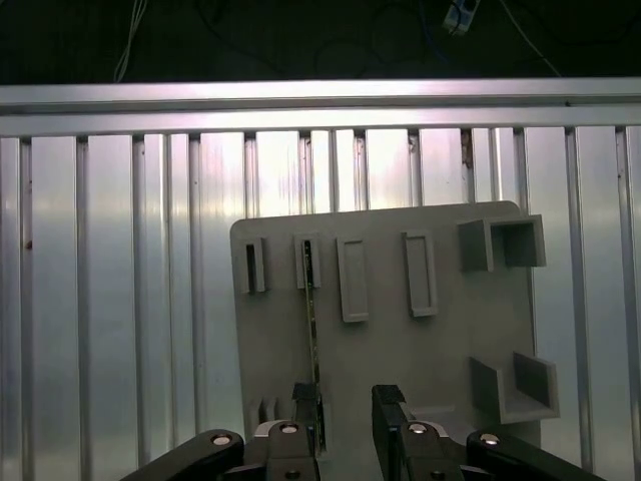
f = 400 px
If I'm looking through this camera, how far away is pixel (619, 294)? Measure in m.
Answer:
approx. 0.291 m
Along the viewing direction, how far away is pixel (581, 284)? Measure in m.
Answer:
approx. 0.291 m
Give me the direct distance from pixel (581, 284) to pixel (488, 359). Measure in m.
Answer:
approx. 0.092 m
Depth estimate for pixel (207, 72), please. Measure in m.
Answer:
approx. 1.092 m
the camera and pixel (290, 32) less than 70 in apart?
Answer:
yes
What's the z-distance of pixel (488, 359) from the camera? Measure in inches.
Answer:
approx. 10.9 in
